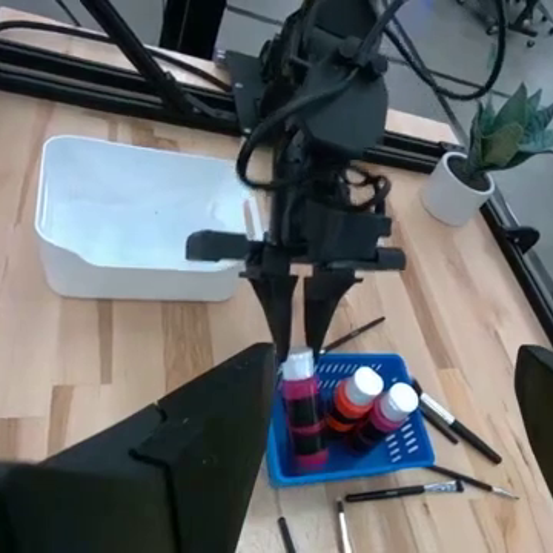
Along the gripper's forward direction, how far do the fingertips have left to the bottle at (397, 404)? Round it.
I'd say 26 cm.

